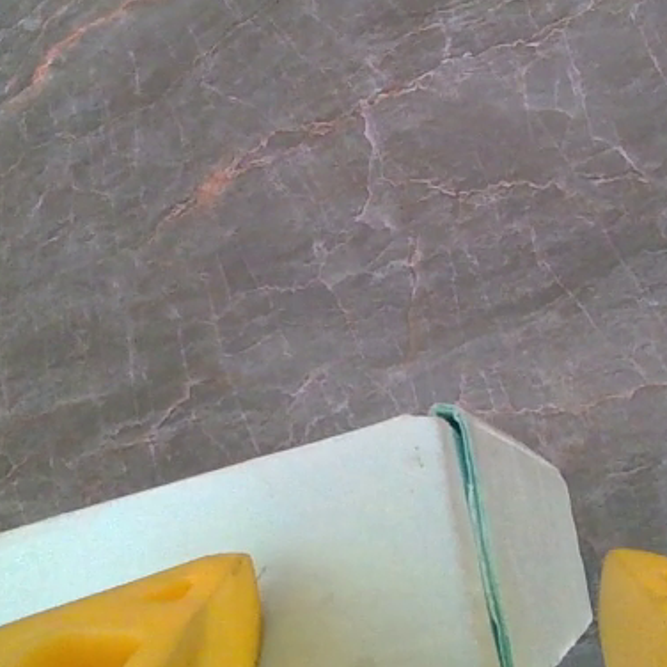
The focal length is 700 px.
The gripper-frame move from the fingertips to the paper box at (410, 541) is 0.2 cm to the left, 0.5 cm up and 0.3 cm forward.
